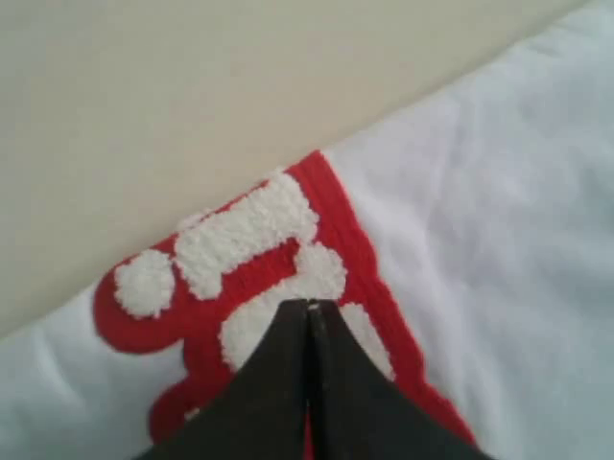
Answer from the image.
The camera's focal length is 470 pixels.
<question>distance camera pixel [441, 218]
A rough figure will do.</question>
<answer>178mm.</answer>
<question>distance camera pixel [558, 234]
A rough figure will do.</question>
<answer>175mm.</answer>
<question>how far apart pixel [134, 97] and pixel [558, 234]
A rough figure will do.</question>
<answer>174mm.</answer>
<question>does pixel [524, 359] sit closer to the lens than pixel [134, 97] does</question>
<answer>Yes.</answer>
<question>Which object lies further away from the lens, pixel [154, 58] or pixel [456, 309]?</question>
<answer>Pixel [154, 58].</answer>
<question>Pixel [332, 68] and pixel [154, 58]: distance? A rough figure will do.</question>
<answer>75mm.</answer>
